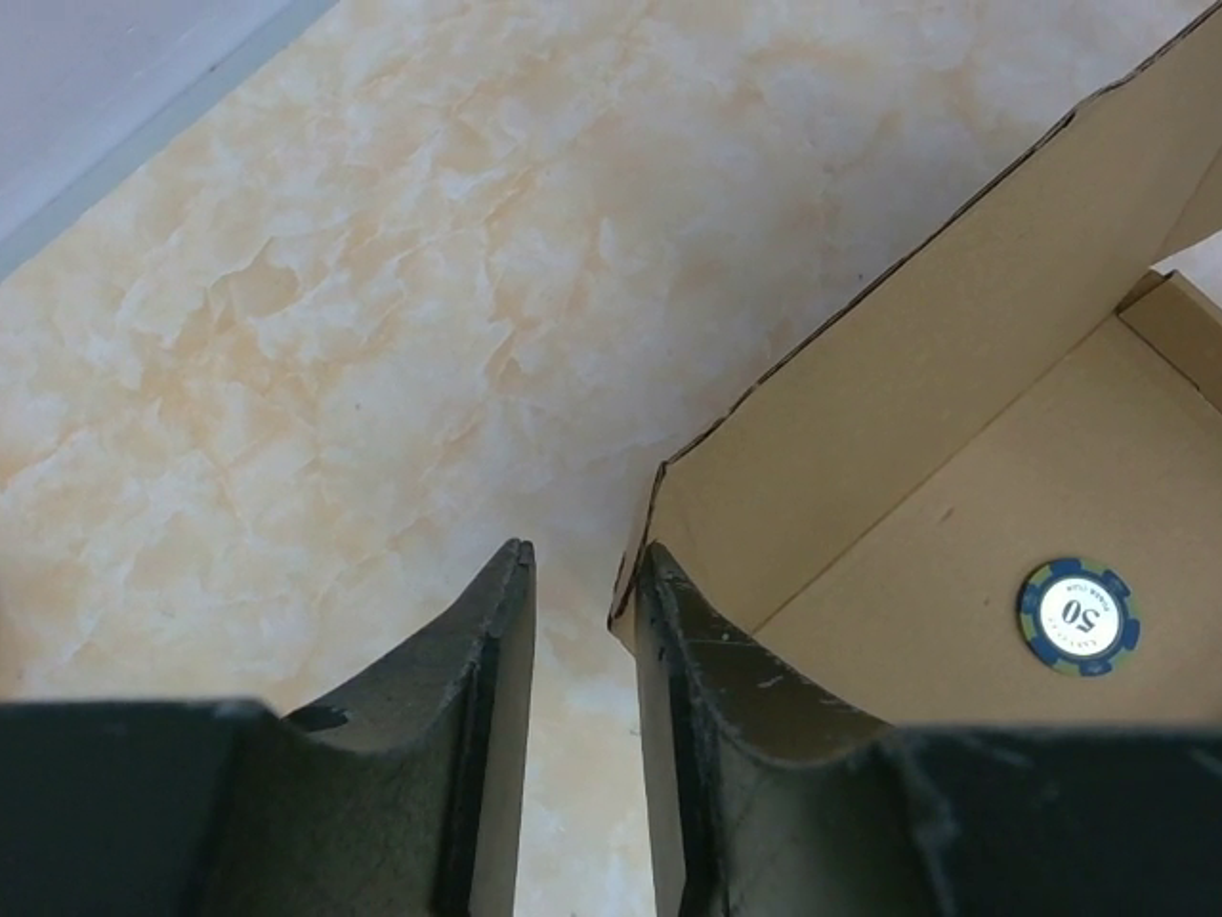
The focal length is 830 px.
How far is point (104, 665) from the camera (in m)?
0.300
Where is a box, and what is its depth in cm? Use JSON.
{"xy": [1032, 411], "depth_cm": 29.9}
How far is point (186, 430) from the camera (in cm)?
31.7
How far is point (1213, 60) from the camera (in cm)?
17.9
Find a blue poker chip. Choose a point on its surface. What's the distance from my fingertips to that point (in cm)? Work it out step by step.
Where the fingertips would meet: at (582, 566), depth ≈ 14.9 cm
Blue poker chip: at (1077, 606), depth ≈ 28.2 cm
Ahead = object depth − fingertip depth = 28.2 − 14.9 = 13.3 cm
Right of the fingertips ≈ 17.1 cm
Down from the fingertips ≈ 3.2 cm
Straight-line distance = √(ahead² + right² + down²) = √(13.3² + 17.1² + 3.2²) = 21.9 cm
